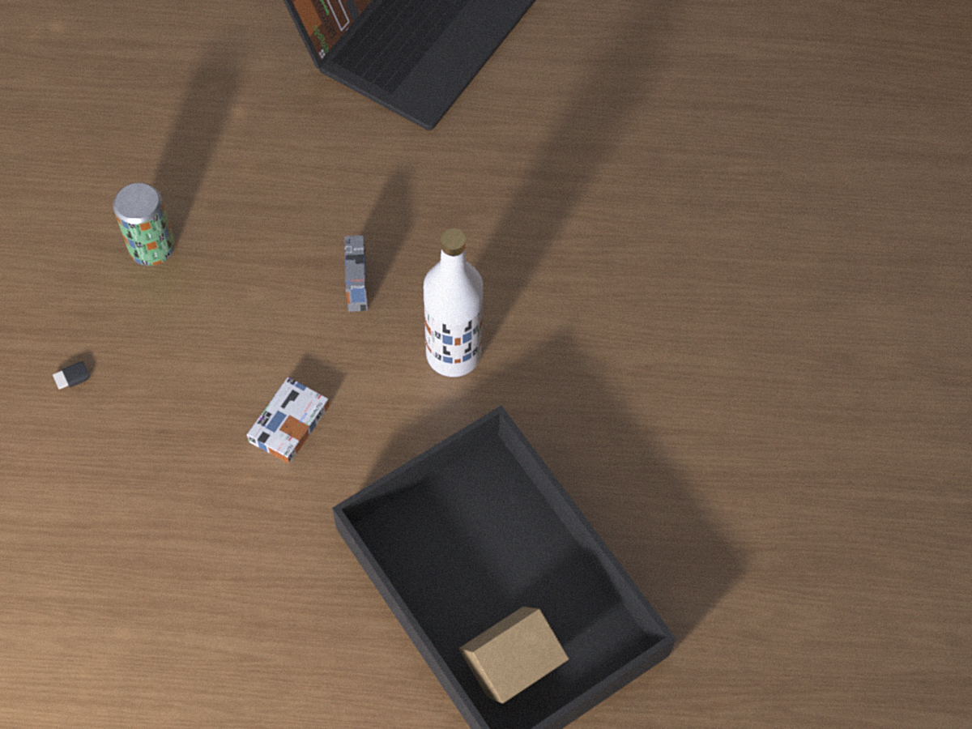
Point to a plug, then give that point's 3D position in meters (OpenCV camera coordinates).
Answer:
(72, 375), at (-0.562, 0.015, 2.163)

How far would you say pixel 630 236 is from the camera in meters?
2.293

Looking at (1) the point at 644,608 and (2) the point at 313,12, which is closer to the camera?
(1) the point at 644,608

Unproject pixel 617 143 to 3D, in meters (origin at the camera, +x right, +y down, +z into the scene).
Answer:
(0.196, -0.328, 2.365)

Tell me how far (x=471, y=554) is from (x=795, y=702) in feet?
1.471

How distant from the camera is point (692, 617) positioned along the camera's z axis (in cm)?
203.7

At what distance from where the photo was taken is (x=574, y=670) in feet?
6.562

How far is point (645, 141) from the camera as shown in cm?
236.8

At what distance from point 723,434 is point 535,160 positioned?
50.7 cm

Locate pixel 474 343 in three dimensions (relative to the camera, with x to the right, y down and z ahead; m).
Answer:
(-0.016, -0.028, 2.126)

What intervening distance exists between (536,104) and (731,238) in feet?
1.189

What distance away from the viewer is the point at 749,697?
78.40 inches

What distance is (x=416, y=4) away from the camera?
246.1cm

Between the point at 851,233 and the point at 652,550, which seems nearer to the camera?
the point at 652,550

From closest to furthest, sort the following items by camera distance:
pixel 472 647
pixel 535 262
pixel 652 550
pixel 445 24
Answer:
pixel 472 647, pixel 652 550, pixel 535 262, pixel 445 24

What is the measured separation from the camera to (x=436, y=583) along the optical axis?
204.9cm

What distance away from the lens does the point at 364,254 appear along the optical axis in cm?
222.8

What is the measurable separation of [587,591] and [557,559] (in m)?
0.058
